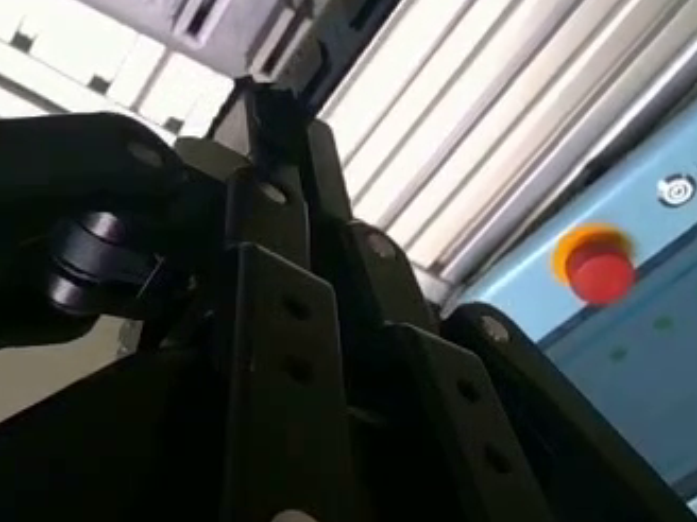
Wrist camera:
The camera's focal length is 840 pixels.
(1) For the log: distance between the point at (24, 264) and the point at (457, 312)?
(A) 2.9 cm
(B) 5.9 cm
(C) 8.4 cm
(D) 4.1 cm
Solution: B
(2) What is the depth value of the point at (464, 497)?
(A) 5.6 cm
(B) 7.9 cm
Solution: B
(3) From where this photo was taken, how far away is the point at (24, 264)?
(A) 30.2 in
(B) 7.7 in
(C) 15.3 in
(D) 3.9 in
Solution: D
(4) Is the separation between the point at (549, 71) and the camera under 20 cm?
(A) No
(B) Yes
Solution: A
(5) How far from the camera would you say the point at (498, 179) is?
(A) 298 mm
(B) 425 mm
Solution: B
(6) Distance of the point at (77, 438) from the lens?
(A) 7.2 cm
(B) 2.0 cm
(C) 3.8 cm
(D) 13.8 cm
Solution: A
